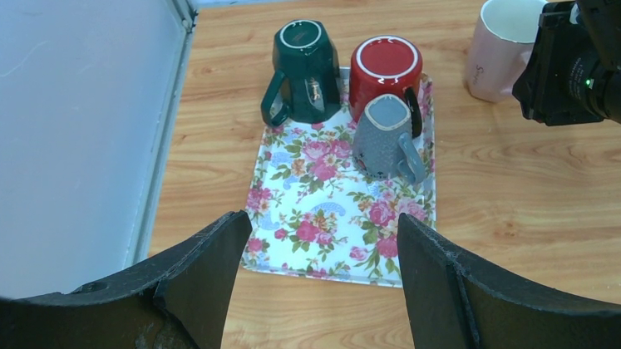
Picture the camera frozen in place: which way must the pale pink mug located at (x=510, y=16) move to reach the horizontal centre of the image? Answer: Left
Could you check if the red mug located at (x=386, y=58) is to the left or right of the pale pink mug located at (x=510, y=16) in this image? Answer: Left
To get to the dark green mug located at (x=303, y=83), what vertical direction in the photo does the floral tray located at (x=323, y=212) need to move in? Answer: Up
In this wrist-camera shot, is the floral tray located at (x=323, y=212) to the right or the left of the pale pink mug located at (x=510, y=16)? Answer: Left
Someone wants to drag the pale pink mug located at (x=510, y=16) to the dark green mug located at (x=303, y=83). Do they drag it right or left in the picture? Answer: Left
